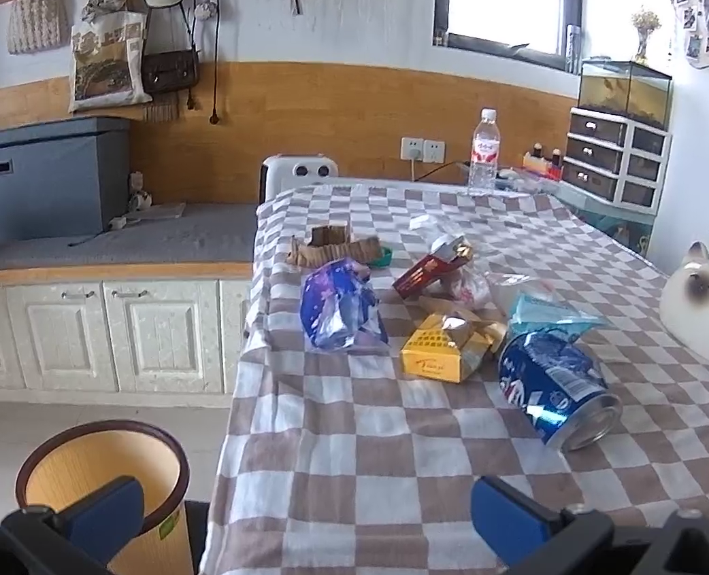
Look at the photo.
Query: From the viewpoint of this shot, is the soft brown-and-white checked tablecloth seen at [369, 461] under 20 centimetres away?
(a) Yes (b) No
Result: b
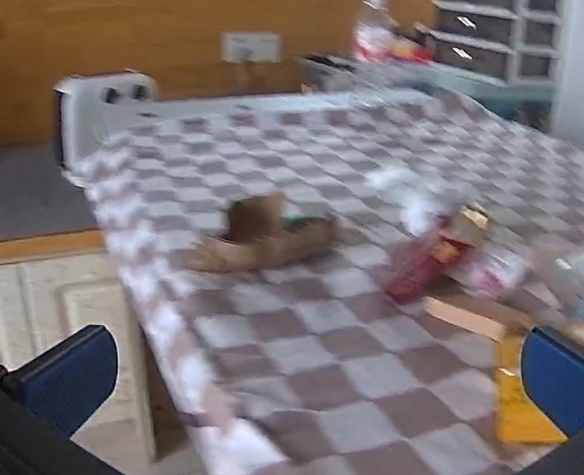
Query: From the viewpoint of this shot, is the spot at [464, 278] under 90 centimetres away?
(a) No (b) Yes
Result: b
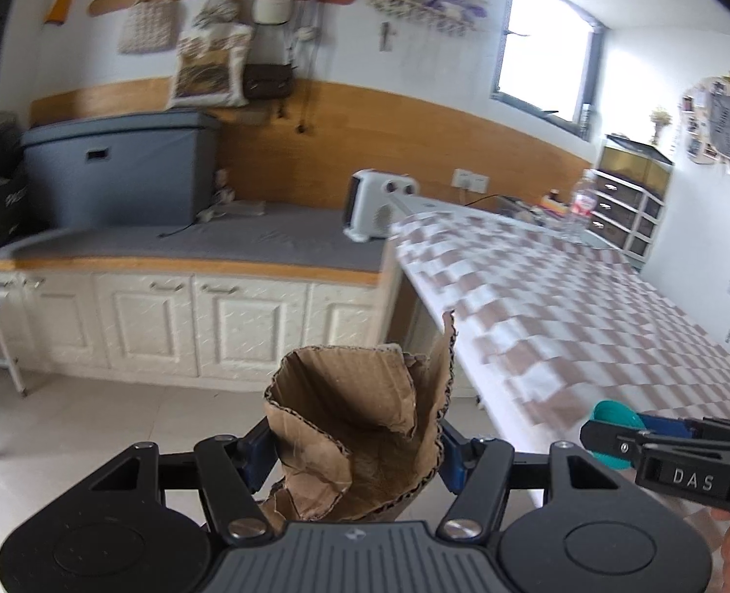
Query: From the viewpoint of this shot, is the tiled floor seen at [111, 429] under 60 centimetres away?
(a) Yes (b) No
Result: b
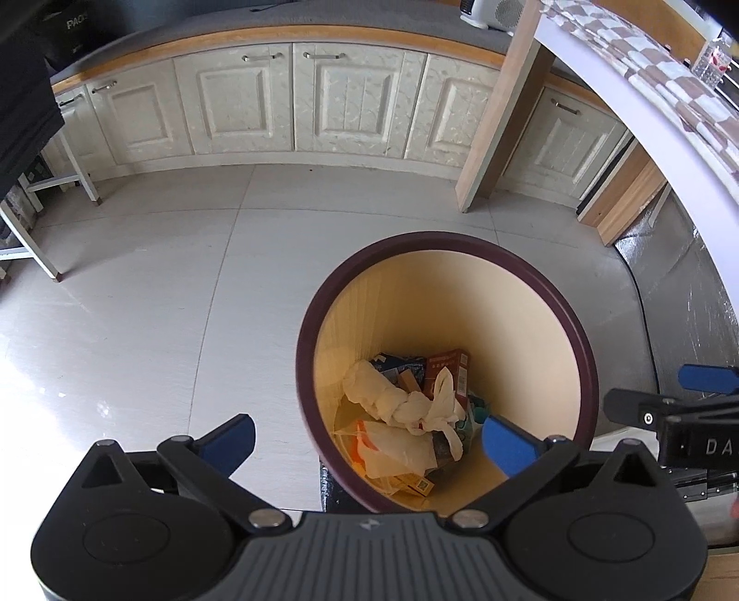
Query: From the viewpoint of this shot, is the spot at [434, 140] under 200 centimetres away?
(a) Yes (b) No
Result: a
